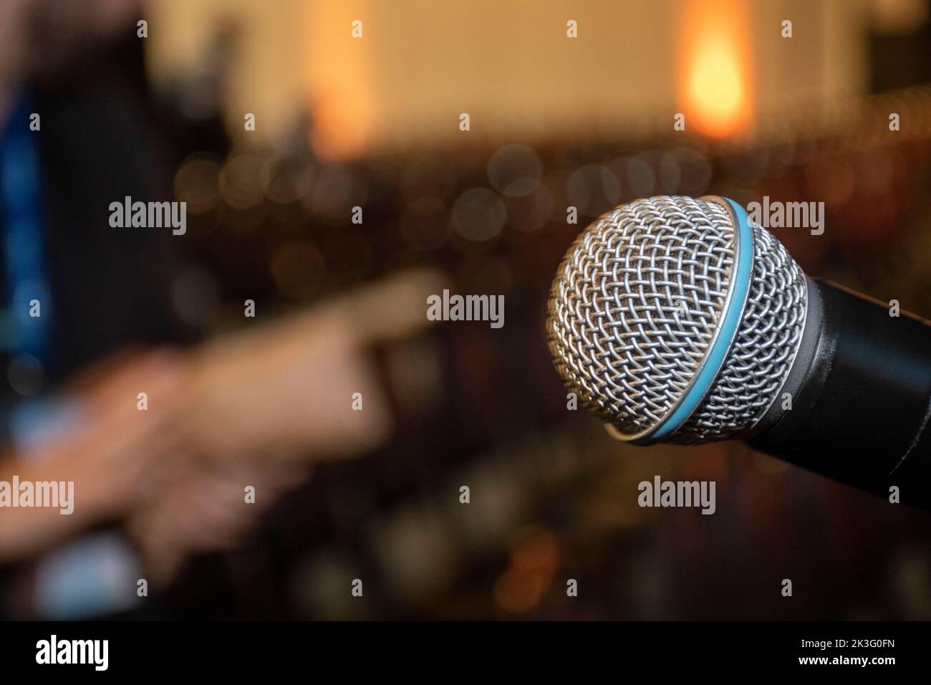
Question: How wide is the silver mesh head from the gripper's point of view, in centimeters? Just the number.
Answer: 5.1

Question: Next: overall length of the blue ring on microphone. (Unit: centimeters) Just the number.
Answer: 4.9

